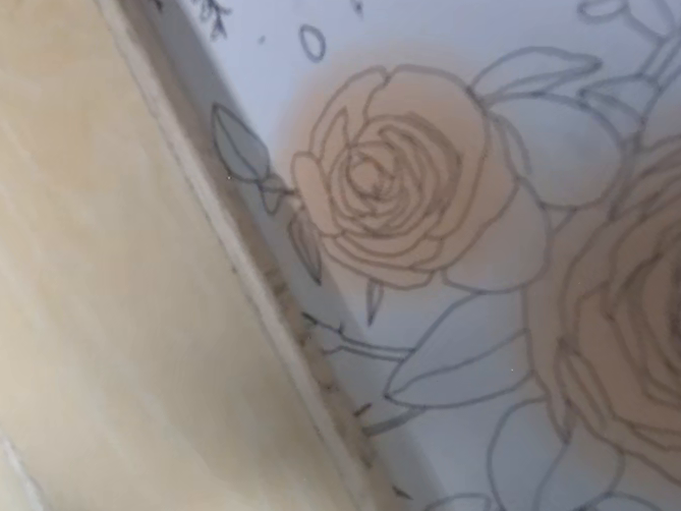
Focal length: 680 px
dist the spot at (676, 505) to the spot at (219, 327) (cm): 6.2
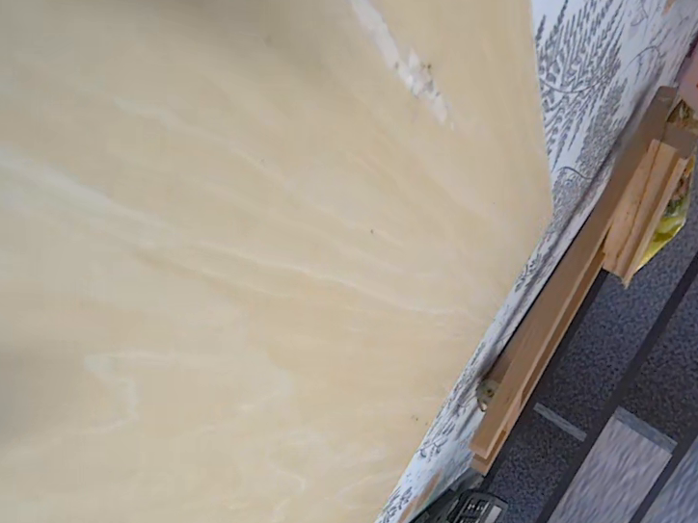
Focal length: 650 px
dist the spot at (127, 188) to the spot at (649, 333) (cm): 76.0
